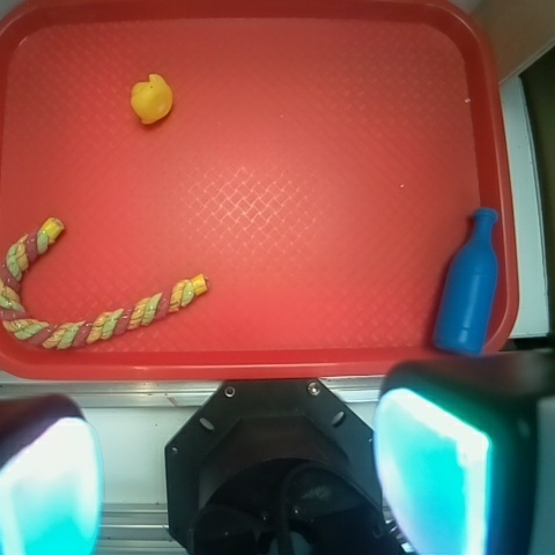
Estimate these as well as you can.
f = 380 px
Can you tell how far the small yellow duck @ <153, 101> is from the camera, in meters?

0.275 m

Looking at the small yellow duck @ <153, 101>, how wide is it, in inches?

1.3 in

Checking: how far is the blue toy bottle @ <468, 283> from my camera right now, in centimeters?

27.0 cm

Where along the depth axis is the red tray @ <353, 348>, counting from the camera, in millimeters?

286 mm

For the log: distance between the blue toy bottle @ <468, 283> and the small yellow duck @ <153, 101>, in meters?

0.266 m

